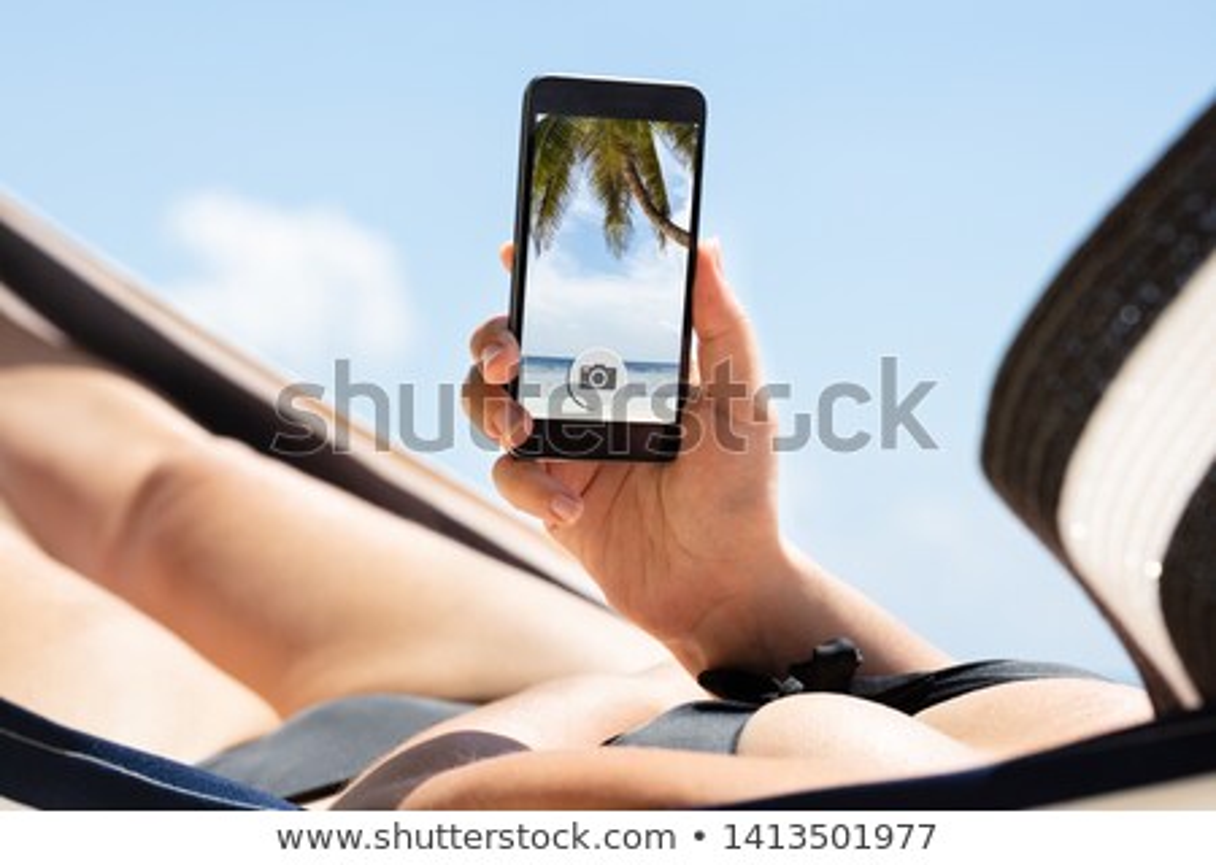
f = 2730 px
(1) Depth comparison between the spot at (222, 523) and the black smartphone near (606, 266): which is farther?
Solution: the spot at (222, 523)
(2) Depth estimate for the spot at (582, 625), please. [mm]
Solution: approximately 1349 mm
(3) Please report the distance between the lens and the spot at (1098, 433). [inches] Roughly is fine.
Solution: approximately 33 in
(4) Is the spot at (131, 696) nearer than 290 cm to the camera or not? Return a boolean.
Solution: true
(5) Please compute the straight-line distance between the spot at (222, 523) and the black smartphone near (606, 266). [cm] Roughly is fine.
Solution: approximately 42 cm
